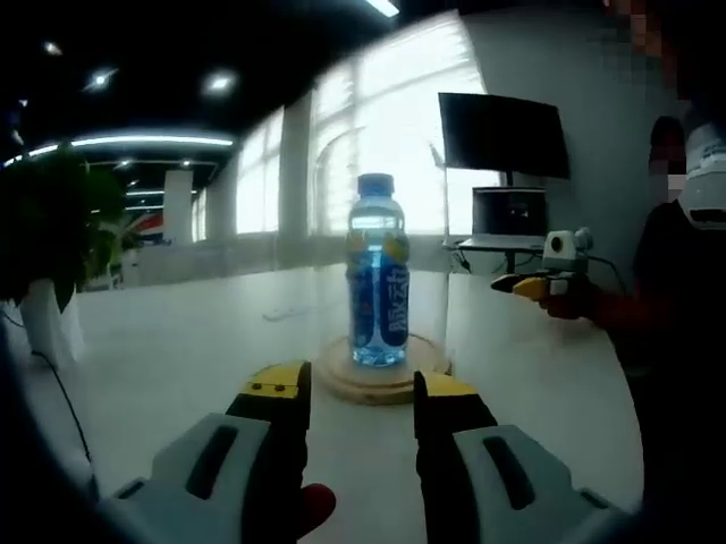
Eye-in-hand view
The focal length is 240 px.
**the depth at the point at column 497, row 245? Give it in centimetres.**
78.4 centimetres

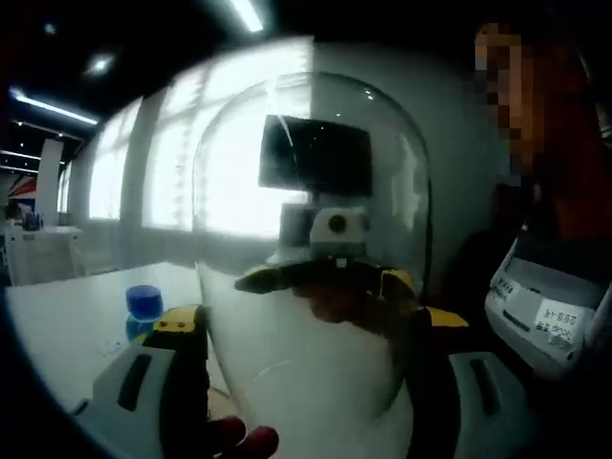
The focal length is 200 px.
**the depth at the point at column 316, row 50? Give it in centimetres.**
133.8 centimetres

